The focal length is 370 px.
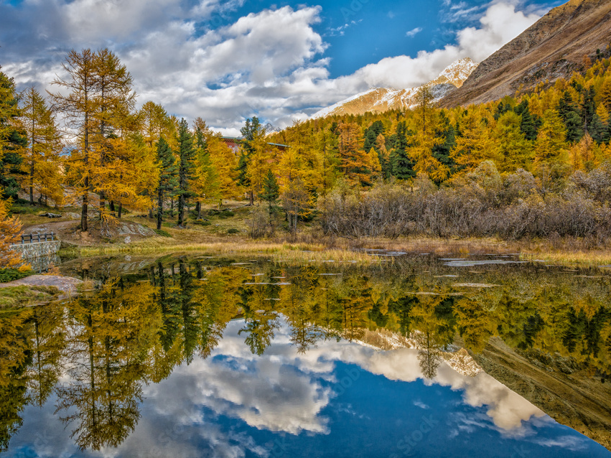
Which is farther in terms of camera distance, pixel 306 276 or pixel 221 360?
pixel 306 276

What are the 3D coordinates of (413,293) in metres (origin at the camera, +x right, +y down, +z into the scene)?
(3.90, 2.35, 13.32)

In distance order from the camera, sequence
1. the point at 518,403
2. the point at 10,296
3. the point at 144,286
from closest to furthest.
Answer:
the point at 518,403 → the point at 10,296 → the point at 144,286

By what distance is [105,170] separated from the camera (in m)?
29.5

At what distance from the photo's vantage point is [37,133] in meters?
39.8

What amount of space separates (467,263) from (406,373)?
15983mm

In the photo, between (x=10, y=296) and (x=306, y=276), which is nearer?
(x=10, y=296)

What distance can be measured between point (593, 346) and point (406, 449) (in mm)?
5862

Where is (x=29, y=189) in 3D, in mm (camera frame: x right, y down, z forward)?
(-33277, -4715, 44703)

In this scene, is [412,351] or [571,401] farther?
[412,351]

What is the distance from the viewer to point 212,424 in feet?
17.1

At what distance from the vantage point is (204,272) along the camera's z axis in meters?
19.7

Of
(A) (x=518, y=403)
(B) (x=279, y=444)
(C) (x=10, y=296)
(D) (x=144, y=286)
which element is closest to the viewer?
(B) (x=279, y=444)

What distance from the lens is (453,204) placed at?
3506 centimetres

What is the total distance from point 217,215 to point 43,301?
41.4 m

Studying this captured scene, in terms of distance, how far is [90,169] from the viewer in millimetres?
29432

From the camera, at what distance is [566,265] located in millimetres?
19435

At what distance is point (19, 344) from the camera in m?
8.24

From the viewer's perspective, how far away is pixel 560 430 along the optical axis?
486 cm

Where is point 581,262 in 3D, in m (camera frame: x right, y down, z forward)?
(14.94, 1.80, 19.85)

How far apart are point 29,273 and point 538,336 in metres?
18.9

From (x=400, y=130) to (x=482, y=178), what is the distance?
96.4 ft

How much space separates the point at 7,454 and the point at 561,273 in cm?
2009
